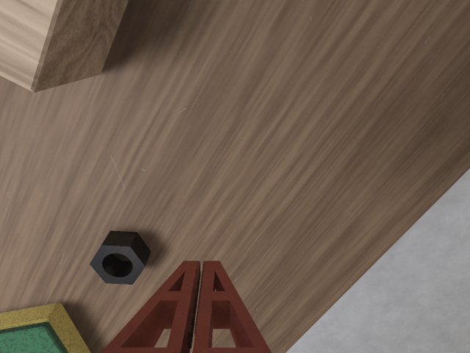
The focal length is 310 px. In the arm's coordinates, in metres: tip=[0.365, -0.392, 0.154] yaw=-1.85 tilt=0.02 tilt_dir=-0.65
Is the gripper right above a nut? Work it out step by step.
Nut: at (117, 266)
Spot straight below the gripper: (214, 166)
Offset right in the image: about -0.069 m
Offset up in the image: about -0.074 m
Image right, in the arm's axes = (cos(yaw), sin(yaw)) = (cos(-1.85), sin(-1.85)) = (-0.276, -0.961)
Image up, in the arm's axes = (-sin(yaw), cos(yaw)) = (0.961, -0.276)
Move = offset right * image right + offset up * image up = -0.069 * (-0.276, -0.961) + (-0.074) * (0.961, -0.276) = (-0.052, 0.087) m
Goal = tip + move = (0.365, -0.392) + (-0.052, 0.087) = (0.313, -0.305) m
Distance to move = sqrt((-0.052)^2 + 0.087^2) = 0.101 m
Lined up (within 0.02 m)? 0.101 >= 0.02, so no
